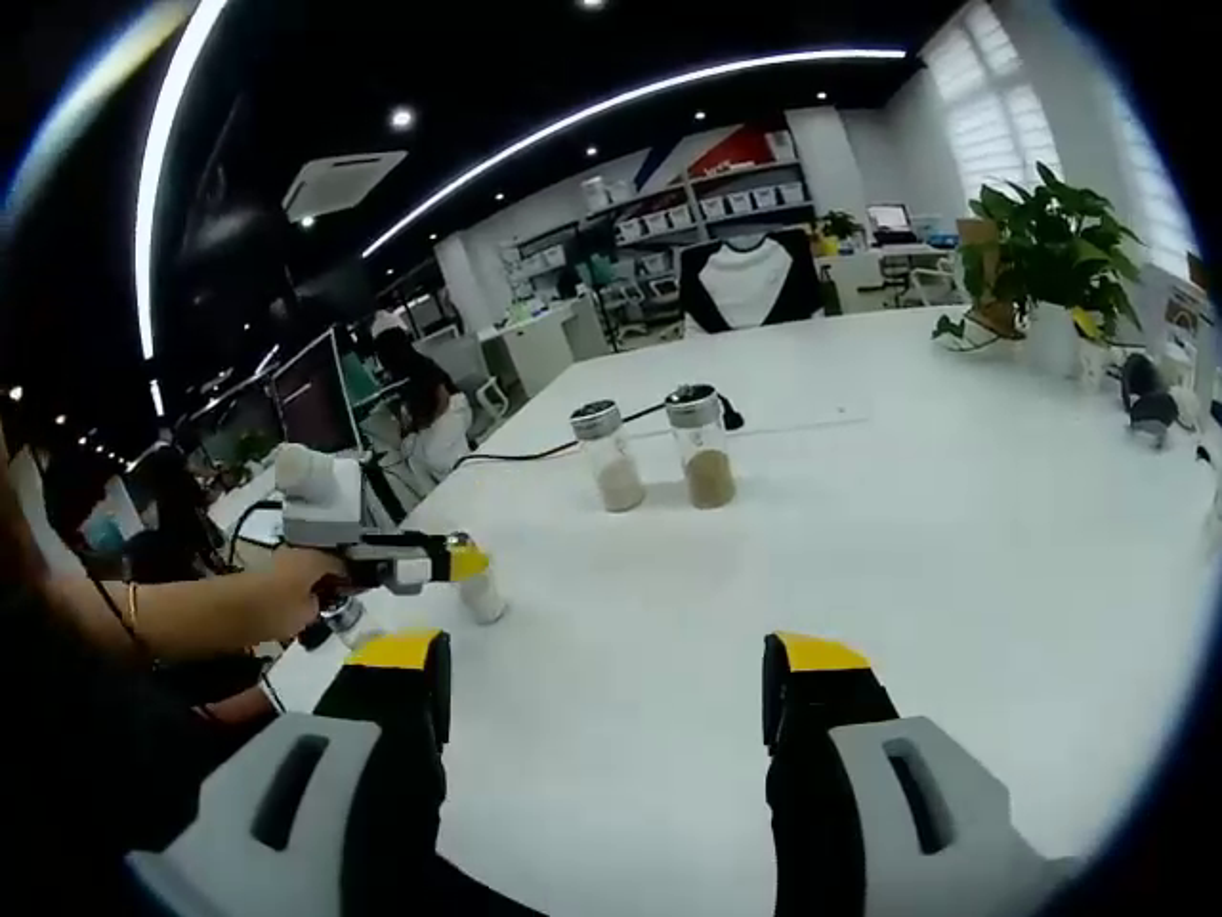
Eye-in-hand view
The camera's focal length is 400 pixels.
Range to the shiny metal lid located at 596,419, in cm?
~42.5 centimeters
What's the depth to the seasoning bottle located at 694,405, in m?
~0.376 meters
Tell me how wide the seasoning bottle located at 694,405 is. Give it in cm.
~5.0 centimeters
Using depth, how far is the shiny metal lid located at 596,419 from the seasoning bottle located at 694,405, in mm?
~106 millimeters
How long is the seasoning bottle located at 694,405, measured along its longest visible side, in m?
~0.130 meters
